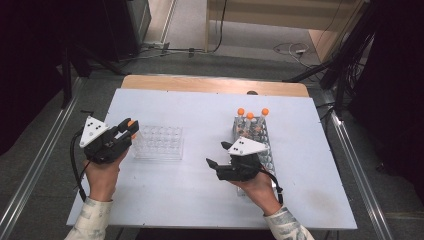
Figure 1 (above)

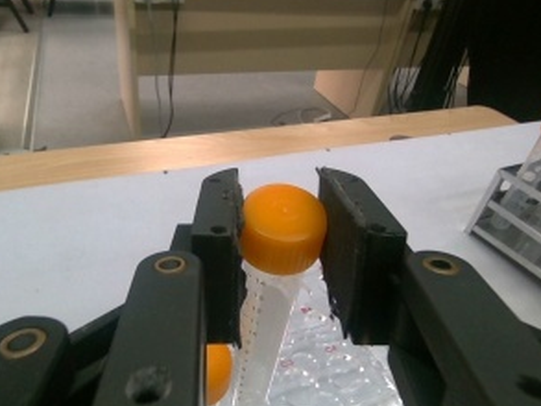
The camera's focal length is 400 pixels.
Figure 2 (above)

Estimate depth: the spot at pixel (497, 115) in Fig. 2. about 71 cm
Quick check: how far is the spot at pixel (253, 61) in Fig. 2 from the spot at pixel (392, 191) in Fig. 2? about 132 cm
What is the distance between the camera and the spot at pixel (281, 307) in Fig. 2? about 11 cm
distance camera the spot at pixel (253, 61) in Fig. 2 about 162 cm
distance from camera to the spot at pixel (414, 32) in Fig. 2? about 179 cm
